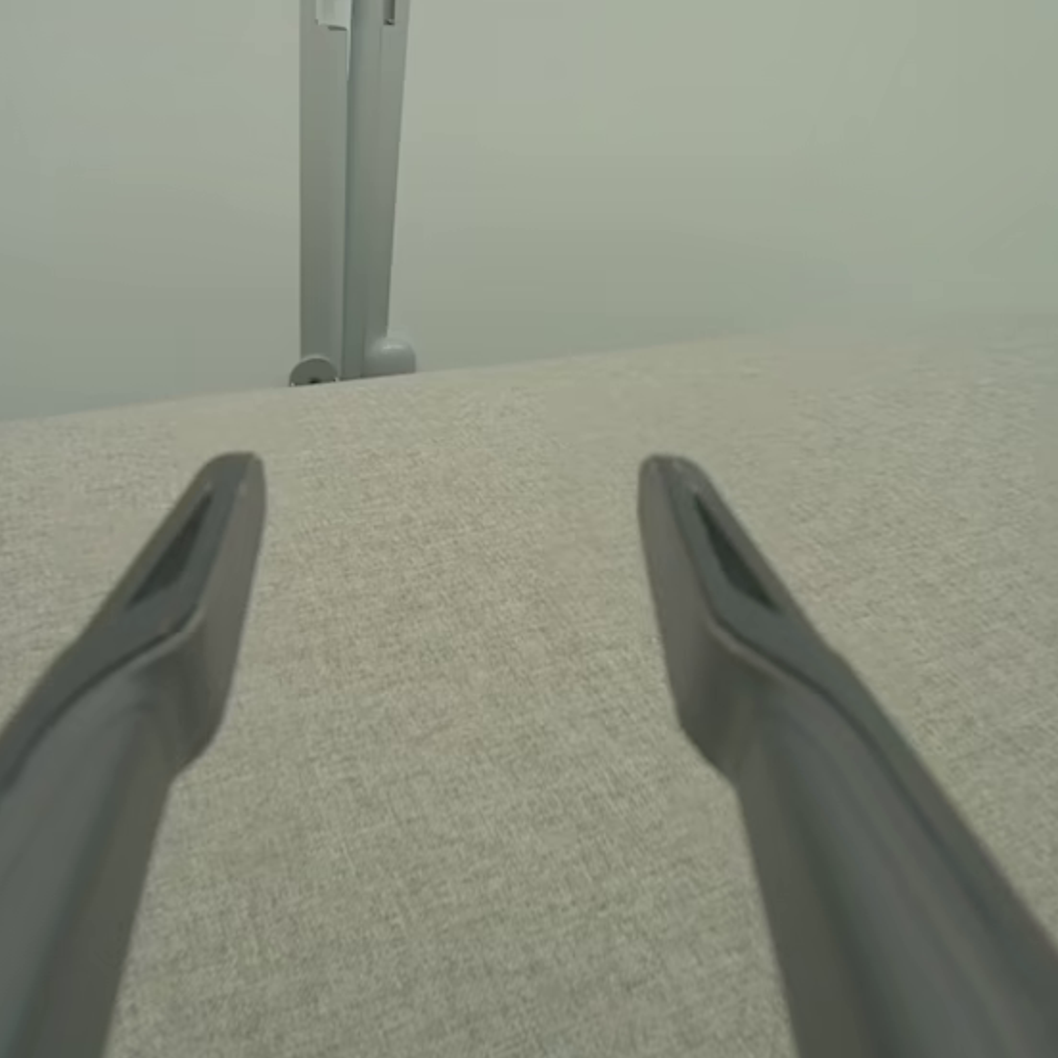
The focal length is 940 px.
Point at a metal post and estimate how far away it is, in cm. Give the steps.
Pixel: (328, 60)
Edge pixels: (300, 80), (403, 80)
Span in pixels = 403 - 300 = 103 px
Real span ≈ 6.5 cm
Depth = focal length * real span / span in pixels = 940 * 6.5 / 103 = 59.3 cm
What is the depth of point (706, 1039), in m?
0.161
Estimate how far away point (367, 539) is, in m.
0.277
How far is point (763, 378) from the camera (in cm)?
38.8
